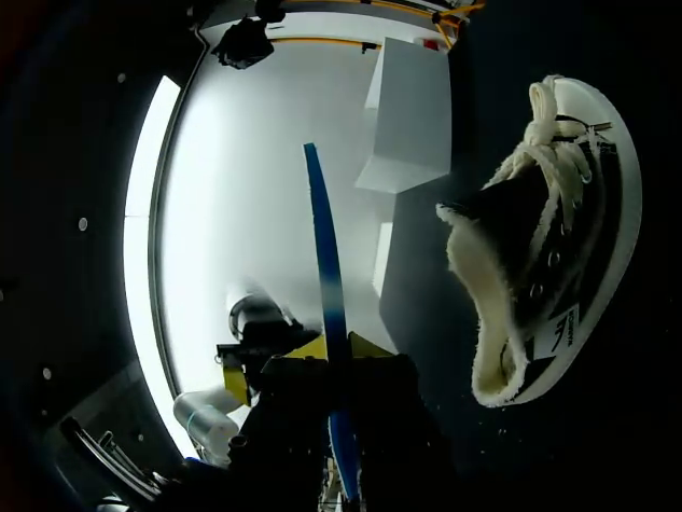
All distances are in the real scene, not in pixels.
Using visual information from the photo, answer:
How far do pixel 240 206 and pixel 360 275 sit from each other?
38.28 inches

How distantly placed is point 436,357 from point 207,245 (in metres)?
1.628

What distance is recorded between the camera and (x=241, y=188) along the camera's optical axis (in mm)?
1436

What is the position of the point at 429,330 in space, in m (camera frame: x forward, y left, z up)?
(0.361, -0.154, -0.130)

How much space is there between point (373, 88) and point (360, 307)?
1404mm

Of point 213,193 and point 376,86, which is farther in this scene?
point 213,193

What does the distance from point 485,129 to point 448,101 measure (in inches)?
5.74

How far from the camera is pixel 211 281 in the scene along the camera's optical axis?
1.500 meters

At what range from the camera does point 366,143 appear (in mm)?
687

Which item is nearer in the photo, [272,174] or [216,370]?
[272,174]

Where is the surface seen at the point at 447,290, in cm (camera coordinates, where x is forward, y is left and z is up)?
(32.3, -16.5, -5.3)

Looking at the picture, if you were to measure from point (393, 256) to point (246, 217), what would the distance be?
3.835 ft

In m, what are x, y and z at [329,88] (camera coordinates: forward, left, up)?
(1.373, 0.090, 1.250)

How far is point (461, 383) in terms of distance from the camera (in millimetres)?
228

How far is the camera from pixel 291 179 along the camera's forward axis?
1.461 metres

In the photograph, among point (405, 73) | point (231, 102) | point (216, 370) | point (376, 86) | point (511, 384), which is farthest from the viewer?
point (216, 370)

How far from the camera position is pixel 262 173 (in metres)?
1.436

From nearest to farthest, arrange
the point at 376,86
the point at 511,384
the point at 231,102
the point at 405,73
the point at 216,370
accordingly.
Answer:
1. the point at 511,384
2. the point at 405,73
3. the point at 376,86
4. the point at 231,102
5. the point at 216,370

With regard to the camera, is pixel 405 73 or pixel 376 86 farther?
pixel 376 86

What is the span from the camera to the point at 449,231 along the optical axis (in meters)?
0.337

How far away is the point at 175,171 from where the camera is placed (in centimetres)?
135.5

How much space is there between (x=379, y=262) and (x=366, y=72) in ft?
4.902

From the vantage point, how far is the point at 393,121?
1.071 feet
